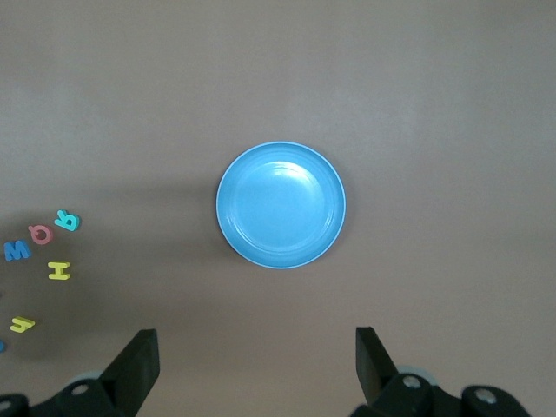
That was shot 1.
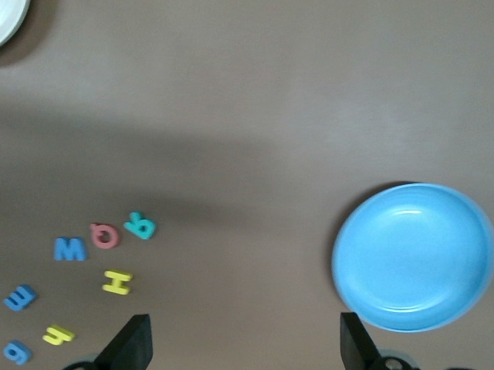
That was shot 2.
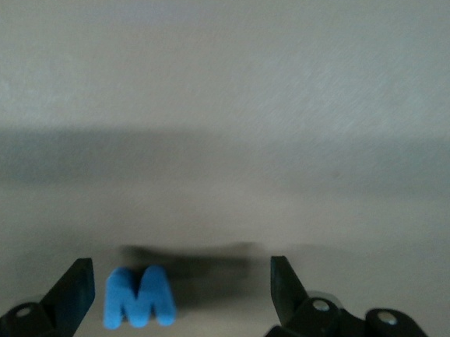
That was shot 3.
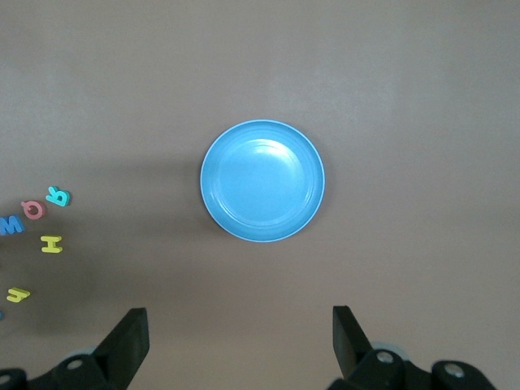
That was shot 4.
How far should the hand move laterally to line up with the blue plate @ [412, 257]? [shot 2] Right: 202 mm
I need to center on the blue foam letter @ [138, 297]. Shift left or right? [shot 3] Left
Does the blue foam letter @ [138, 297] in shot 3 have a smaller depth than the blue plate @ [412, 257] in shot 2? Yep
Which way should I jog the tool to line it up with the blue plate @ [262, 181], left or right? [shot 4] Right
